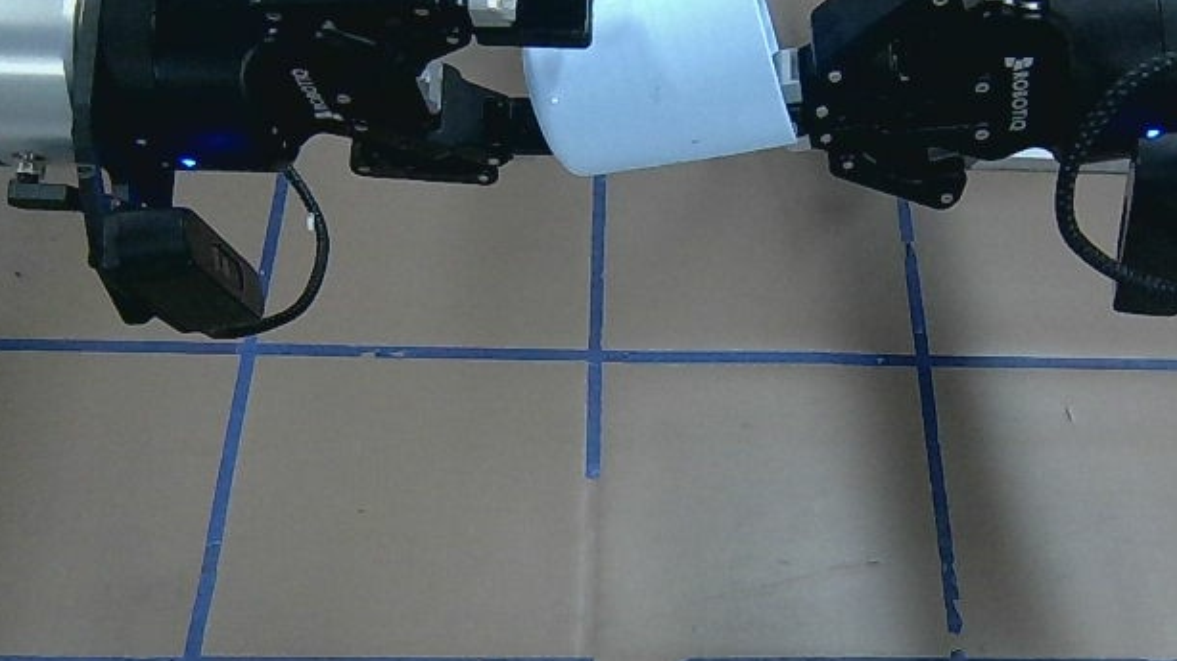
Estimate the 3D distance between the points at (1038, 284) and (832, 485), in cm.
24.7
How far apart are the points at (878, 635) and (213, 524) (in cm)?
44.8
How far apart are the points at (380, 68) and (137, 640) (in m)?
0.526
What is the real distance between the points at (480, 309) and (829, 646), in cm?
36.0
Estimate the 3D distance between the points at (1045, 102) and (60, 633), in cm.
68.0
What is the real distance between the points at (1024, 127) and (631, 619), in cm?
46.1
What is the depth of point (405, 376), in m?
0.949
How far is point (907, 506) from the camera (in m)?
0.921
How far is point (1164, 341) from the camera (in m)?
0.995
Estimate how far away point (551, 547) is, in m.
0.894
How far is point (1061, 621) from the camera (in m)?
0.881
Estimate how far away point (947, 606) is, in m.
0.881
